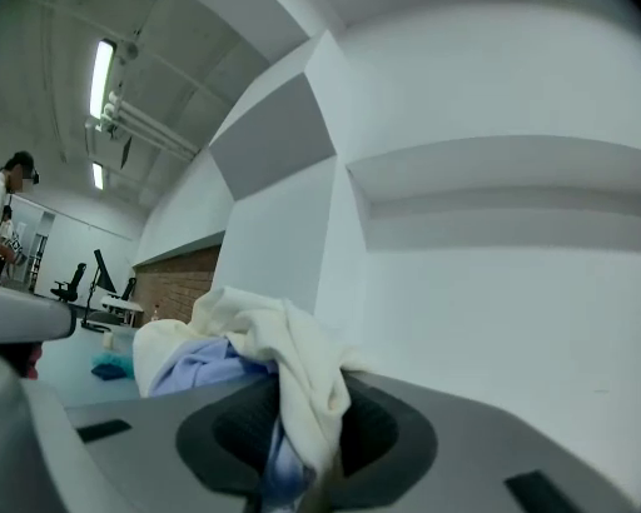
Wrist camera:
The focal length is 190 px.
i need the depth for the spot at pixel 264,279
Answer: 15.1 in.
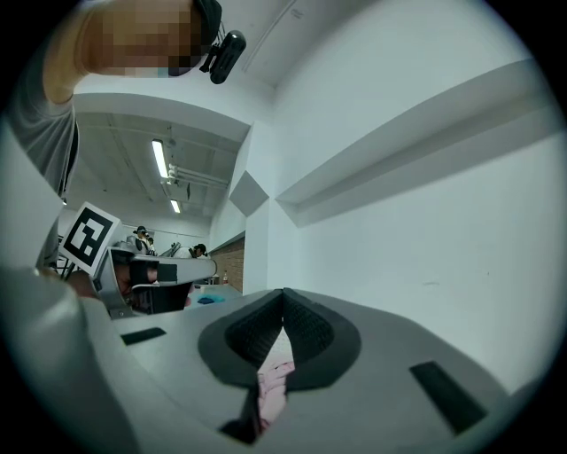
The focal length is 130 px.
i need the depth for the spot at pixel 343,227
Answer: 20.9 in.
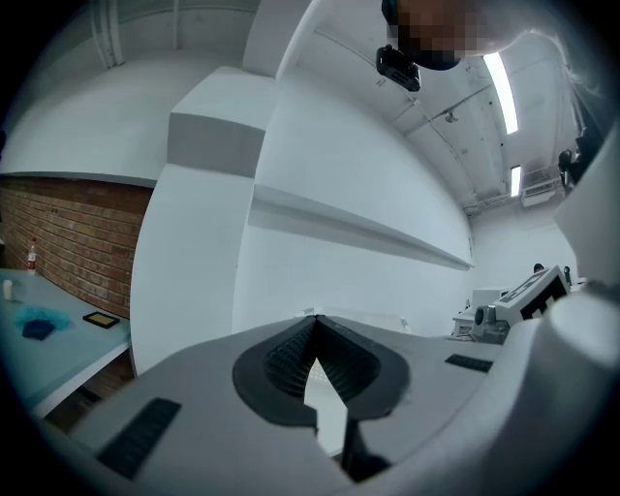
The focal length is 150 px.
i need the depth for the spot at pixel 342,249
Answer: 37.1 in.
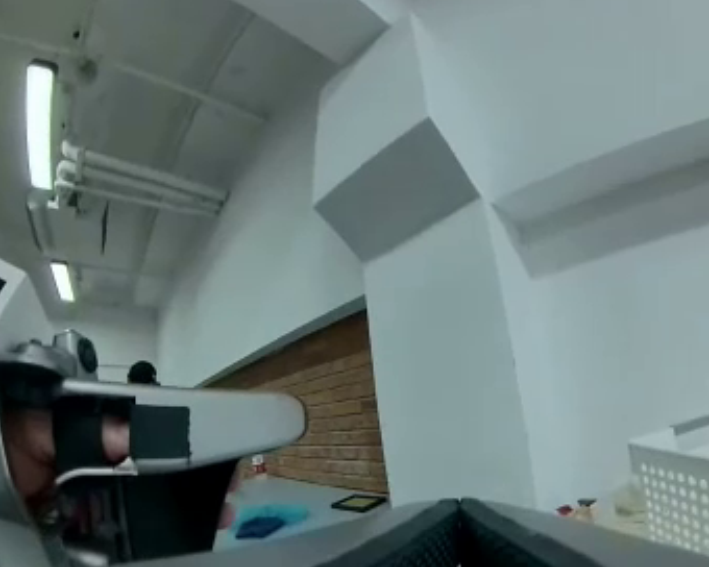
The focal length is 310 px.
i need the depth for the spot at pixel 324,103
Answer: 41.1 in.
